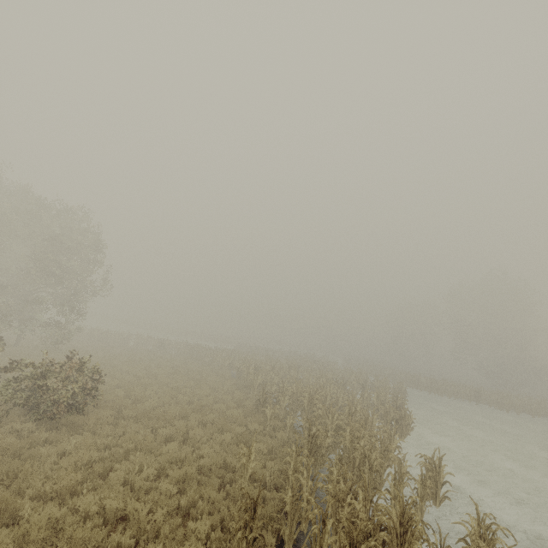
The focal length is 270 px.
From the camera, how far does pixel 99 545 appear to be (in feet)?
17.5

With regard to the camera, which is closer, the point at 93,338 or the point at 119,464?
the point at 119,464

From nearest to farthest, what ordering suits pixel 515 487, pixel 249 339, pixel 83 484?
pixel 83 484 → pixel 515 487 → pixel 249 339

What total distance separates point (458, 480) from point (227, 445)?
983 centimetres

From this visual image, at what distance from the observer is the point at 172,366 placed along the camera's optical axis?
76.5 feet

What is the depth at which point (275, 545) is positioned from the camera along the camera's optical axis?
6148 mm

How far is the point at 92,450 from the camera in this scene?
8.23m

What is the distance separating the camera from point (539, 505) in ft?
34.7

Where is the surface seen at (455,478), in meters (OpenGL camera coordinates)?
(7.78, -8.73, -11.71)

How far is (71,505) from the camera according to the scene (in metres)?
6.16

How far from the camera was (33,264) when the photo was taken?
21.0 metres

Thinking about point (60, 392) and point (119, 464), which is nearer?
point (119, 464)

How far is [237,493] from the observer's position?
23.7 feet

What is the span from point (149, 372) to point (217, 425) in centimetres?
1009

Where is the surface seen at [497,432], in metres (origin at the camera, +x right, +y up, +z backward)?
(16.42, -11.65, -20.09)

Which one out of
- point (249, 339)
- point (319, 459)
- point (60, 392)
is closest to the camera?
point (319, 459)

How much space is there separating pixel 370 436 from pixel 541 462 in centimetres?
1293

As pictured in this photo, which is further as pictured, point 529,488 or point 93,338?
point 93,338

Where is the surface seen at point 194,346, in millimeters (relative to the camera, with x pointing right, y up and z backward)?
(-9074, -8289, -31391)
